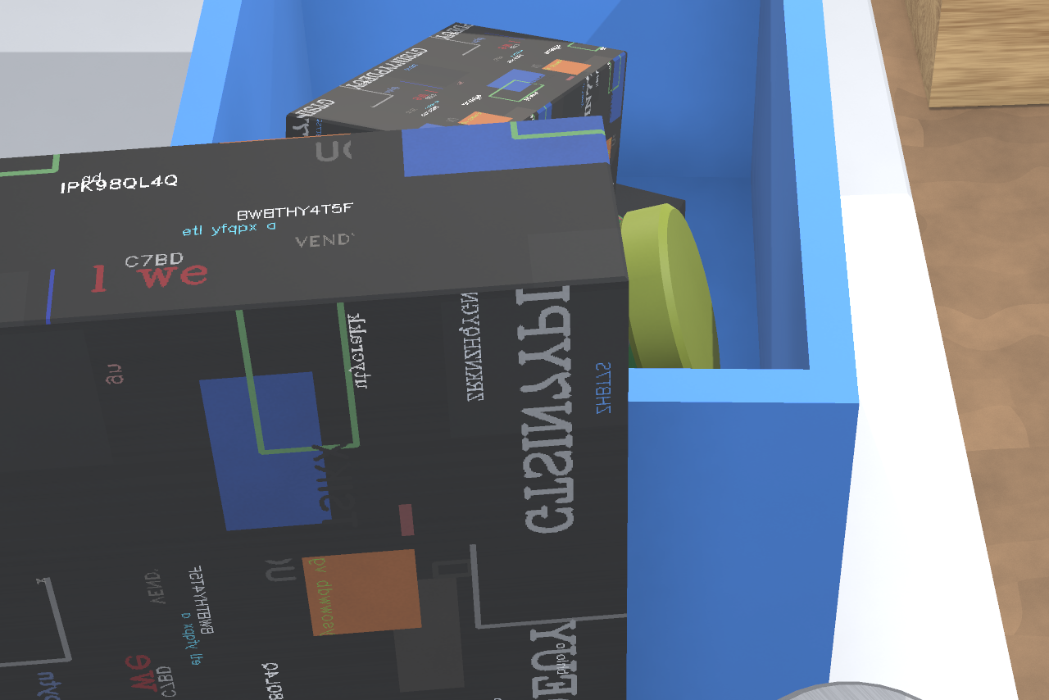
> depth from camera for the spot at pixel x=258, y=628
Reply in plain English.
The image puts the spot at pixel x=258, y=628 at a depth of 556 millimeters.
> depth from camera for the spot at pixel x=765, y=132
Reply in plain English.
The image puts the spot at pixel x=765, y=132 at a depth of 828 millimeters.
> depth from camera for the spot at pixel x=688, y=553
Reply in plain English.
The image puts the spot at pixel x=688, y=553 at a depth of 651 millimeters.
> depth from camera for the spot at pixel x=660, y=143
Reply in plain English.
The image puts the spot at pixel x=660, y=143 at a depth of 916 millimeters.
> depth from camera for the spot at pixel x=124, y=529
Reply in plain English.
The image puts the spot at pixel x=124, y=529 at a depth of 527 millimeters.
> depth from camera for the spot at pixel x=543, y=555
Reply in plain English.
The image puts the spot at pixel x=543, y=555 at a depth of 545 millimeters.
